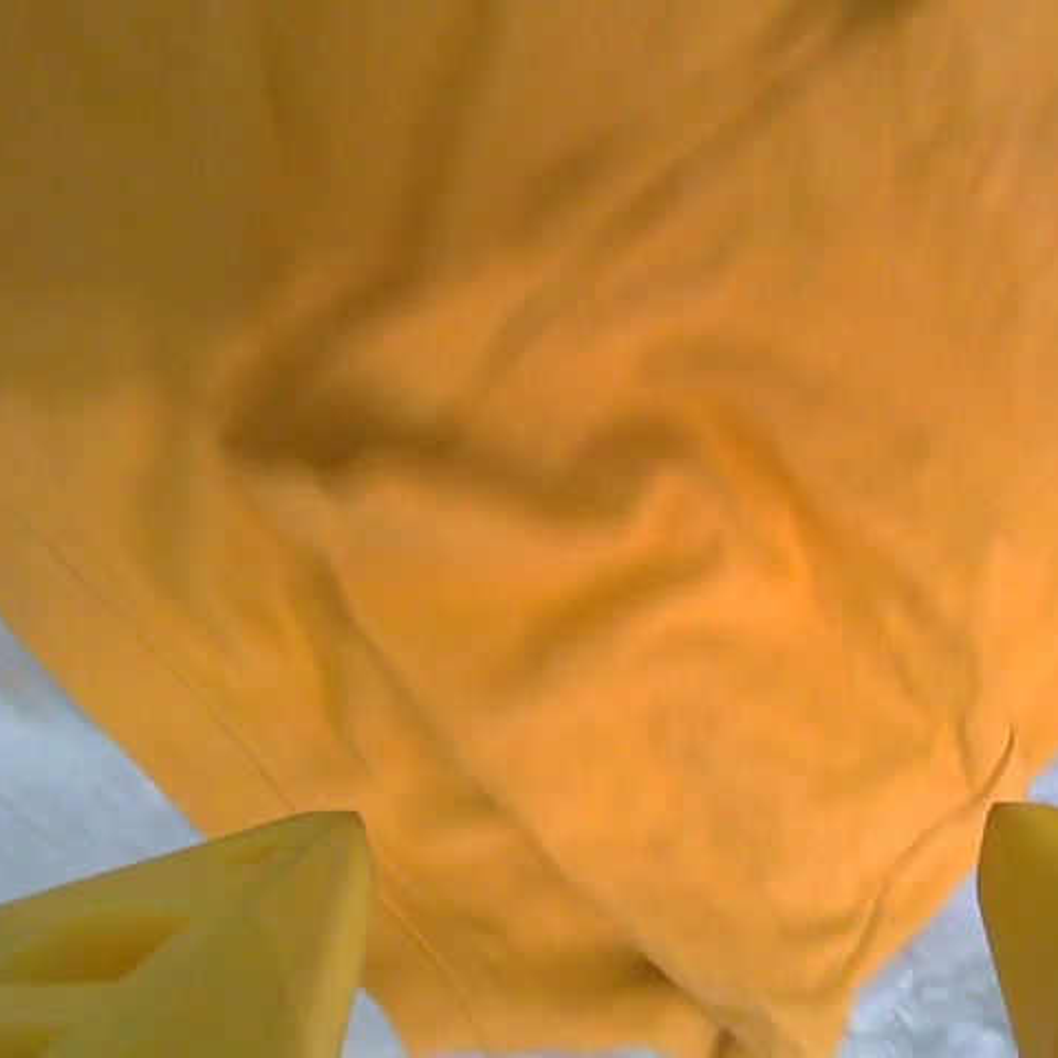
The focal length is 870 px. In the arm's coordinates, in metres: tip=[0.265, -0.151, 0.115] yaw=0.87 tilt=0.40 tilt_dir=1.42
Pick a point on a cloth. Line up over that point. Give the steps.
Cloth: at (600, 446)
Going straight down, the gripper lands at: (519, 604)
Error right in the image: about 0.019 m
Error up in the image: about 0.030 m
Image right, in the arm's axes = (cos(yaw), sin(yaw)) = (cos(0.87), sin(0.87)) = (0.645, 0.764)
Image up, in the arm's axes = (-sin(yaw), cos(yaw)) = (-0.764, 0.645)
Move = error right * image right + error up * image up = 0.019 * (0.645, 0.764) + 0.030 * (-0.764, 0.645) = (-0.011, 0.034) m
Target = tip + move = (0.265, -0.151) + (-0.011, 0.034) = (0.254, -0.117) m
Length of the move = sqrt((-0.011)^2 + 0.034^2) = 0.036 m
Lined up before the move (within 0.02 m)? 0.036 >= 0.02, so no
